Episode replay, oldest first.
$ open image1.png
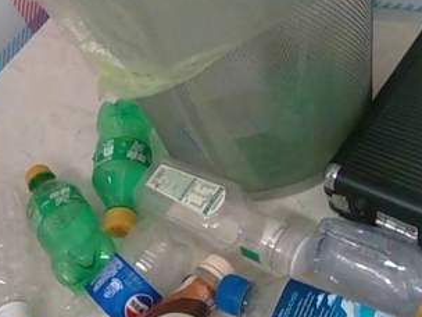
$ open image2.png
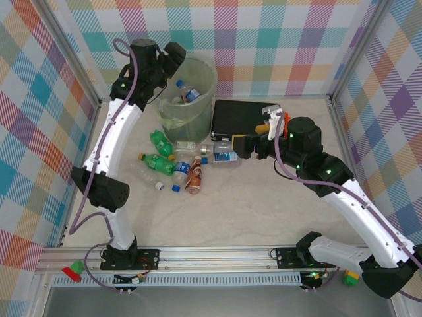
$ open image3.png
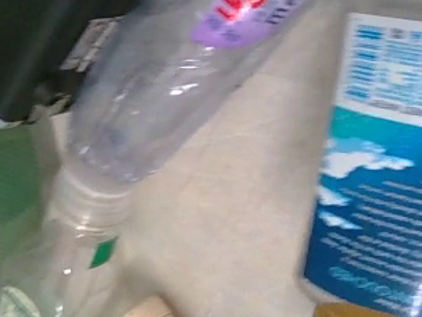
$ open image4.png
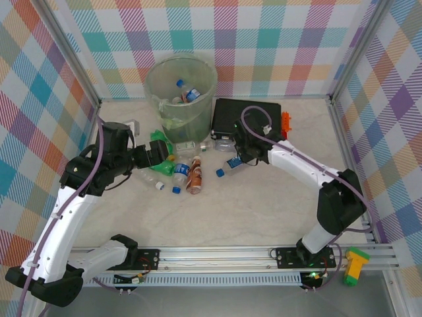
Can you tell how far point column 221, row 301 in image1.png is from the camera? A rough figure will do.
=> Estimated at 0.44 m.
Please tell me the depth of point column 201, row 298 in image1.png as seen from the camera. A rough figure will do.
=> I'd estimate 0.45 m.
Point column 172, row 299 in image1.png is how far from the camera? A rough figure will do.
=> It's 0.45 m away.
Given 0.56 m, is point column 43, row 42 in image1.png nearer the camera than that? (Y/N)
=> N
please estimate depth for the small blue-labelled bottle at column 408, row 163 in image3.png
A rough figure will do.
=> It's roughly 0.17 m from the lens.
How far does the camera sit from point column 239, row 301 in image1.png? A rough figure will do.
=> Point column 239, row 301 in image1.png sits about 0.43 m away.
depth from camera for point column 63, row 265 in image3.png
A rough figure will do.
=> Roughly 0.27 m from the viewpoint.
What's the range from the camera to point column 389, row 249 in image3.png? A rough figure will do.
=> Around 0.17 m.
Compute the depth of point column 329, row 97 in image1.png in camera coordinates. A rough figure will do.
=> Around 0.45 m.
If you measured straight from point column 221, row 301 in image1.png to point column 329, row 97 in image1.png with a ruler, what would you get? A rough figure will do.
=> I get 0.18 m.
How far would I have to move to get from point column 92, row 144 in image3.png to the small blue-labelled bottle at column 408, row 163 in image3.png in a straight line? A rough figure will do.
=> The distance is about 0.14 m.
